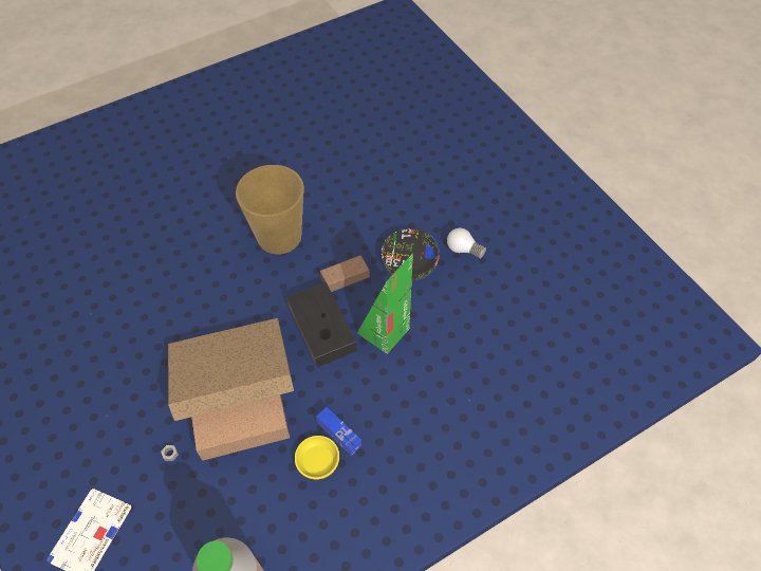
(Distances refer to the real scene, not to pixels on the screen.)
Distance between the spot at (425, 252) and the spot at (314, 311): 181 millimetres
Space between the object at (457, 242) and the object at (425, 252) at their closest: 15 millimetres
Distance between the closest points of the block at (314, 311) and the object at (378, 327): 10 millimetres
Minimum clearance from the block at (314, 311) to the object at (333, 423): 64 millimetres
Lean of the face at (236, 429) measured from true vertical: 90°
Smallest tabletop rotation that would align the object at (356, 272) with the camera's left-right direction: 25°
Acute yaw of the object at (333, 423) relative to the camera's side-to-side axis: 45°
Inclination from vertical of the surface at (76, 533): 90°
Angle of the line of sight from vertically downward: 33°
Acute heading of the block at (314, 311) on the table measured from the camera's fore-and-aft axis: 24°
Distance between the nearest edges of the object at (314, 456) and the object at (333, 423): 5 millimetres
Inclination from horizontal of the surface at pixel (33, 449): 0°
